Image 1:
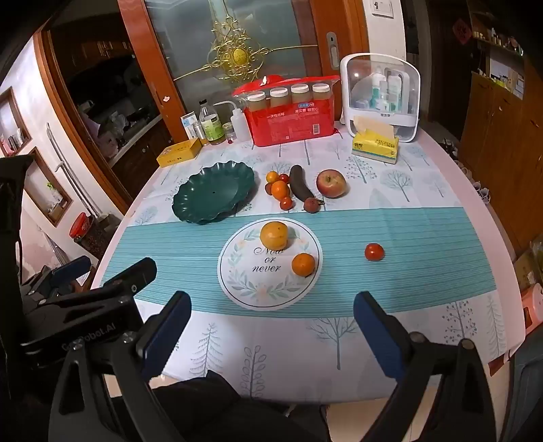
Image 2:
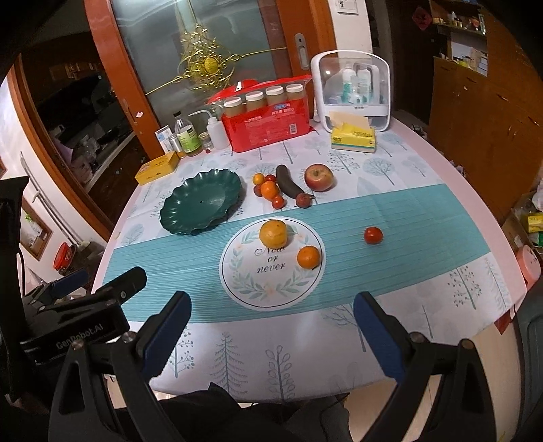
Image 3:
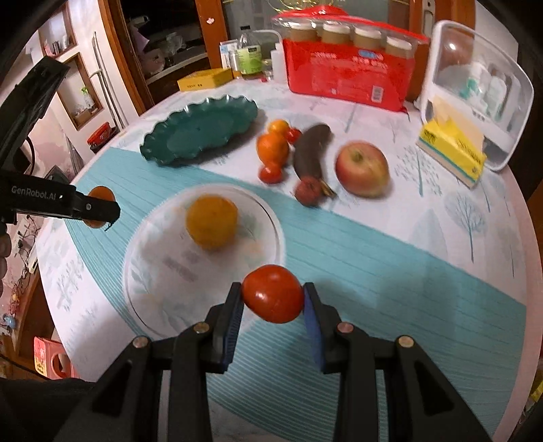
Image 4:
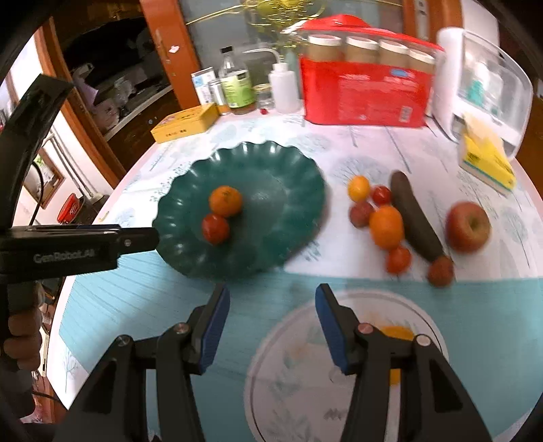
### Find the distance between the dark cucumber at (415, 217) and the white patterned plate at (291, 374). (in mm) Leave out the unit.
207

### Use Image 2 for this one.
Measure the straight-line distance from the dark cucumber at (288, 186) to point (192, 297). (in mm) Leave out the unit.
321

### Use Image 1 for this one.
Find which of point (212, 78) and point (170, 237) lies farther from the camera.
point (212, 78)

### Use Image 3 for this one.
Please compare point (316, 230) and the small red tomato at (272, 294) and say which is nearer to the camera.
small red tomato at (272, 294)

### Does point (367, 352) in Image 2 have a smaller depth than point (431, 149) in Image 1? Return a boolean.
True

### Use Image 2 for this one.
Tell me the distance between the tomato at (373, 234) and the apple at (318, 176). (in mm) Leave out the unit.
179

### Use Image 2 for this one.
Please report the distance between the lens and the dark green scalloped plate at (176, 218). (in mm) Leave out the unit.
522

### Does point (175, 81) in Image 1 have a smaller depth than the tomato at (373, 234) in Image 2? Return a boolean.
False

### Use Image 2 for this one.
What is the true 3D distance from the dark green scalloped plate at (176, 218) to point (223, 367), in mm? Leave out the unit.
396

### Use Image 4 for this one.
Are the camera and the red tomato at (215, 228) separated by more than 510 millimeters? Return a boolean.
False

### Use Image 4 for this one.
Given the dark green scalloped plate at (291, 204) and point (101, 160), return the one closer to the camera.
dark green scalloped plate at (291, 204)

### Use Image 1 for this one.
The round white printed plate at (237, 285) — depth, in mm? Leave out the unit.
375

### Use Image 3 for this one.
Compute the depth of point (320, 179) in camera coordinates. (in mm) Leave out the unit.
238

